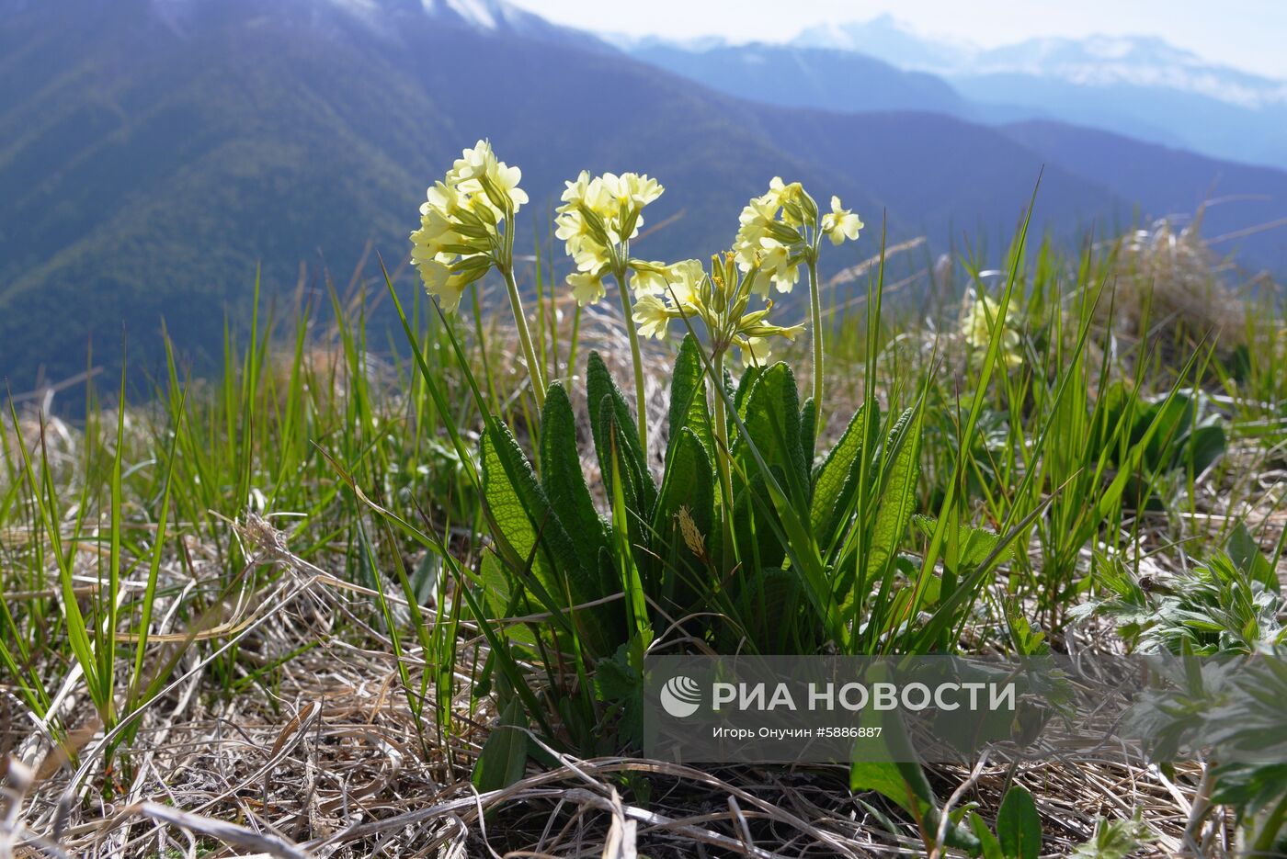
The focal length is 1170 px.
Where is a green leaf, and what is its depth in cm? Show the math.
Location: (531, 527)
Edge pixels: (488, 422), (596, 638)
Size in pixels = √((596 − 488)² + (638 − 422)²) = 241 px
True size ≈ 8.5 cm
Distance = focal length × true size / size in pixels = 1170 × 8.5 / 241 = 41.3 cm
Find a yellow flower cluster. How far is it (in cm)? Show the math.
Location: (466, 222)
Edge pixels: (435, 295), (495, 153)
Size in pixels = √((495 − 435)² + (295 − 153)²) = 154 px
True size ≈ 5.2 cm
Distance = focal length × true size / size in pixels = 1170 × 5.2 / 154 = 39.5 cm
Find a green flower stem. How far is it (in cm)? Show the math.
Location: (723, 459)
Edge pixels: (718, 351), (729, 562)
Size in pixels = √((729 − 718)² + (562 − 351)²) = 211 px
True size ≈ 7.0 cm
Distance = focal length × true size / size in pixels = 1170 × 7.0 / 211 = 38.8 cm
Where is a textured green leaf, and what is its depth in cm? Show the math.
Location: (896, 491)
Edge pixels: (878, 572), (911, 411)
Size in pixels = √((911 − 878)² + (572 − 411)²) = 164 px
True size ≈ 5.8 cm
Distance = focal length × true size / size in pixels = 1170 × 5.8 / 164 = 41.4 cm
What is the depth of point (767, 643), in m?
0.40
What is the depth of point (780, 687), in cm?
38.5
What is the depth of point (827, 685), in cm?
38.1
